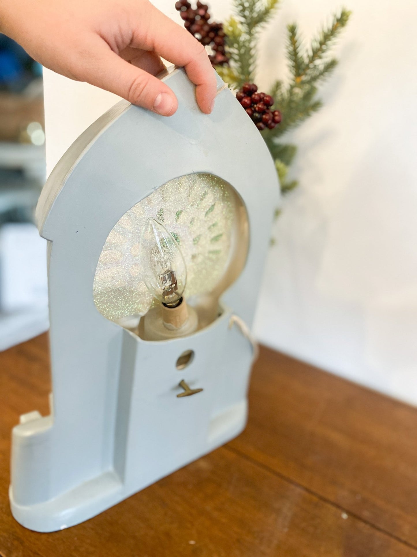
Can you tell how far the arched ceramic piece seen at <106, 357> is from the camera? Give it in cm. Return JSON.

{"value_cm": 52.6}

Can you tell how far the candle-shaped light bulb seen at <162, 264> is from the camera? Give it in cm. Return JSON.

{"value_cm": 52.5}

Can you tell how far the point at <356, 302> is from the camera? Give it in cm. Return JSON.

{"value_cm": 77.0}

